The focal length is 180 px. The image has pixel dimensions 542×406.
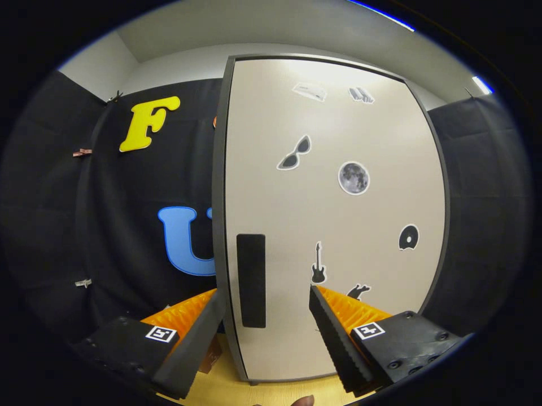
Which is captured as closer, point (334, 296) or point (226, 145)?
point (334, 296)

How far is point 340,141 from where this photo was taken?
225 mm

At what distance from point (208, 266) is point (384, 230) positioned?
24.44 inches

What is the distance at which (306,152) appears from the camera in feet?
0.734

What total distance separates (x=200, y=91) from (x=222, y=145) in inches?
32.71

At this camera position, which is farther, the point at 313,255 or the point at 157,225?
the point at 157,225

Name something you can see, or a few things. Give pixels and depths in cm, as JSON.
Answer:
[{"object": "cabinet", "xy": [335, 214], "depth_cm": 21.8}, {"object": "disc", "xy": [354, 178], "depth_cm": 22.1}, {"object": "dark vertical handle", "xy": [251, 280], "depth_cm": 20.7}, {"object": "guitar", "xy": [318, 264], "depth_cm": 21.4}]

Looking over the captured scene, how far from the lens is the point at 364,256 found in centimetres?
21.5

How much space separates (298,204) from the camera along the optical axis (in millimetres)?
219

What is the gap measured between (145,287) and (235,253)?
765 millimetres

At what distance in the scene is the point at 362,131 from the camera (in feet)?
0.741

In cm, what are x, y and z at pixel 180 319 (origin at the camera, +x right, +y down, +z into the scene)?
(-5.5, 8.1, 8.1)

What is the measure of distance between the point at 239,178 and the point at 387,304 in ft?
1.037

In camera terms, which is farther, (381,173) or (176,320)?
(381,173)

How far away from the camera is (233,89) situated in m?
0.233

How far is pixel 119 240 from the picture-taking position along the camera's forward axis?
2.092 ft

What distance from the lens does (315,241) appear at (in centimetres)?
21.6

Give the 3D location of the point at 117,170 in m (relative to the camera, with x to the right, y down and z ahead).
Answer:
(-0.770, -0.200, 0.685)
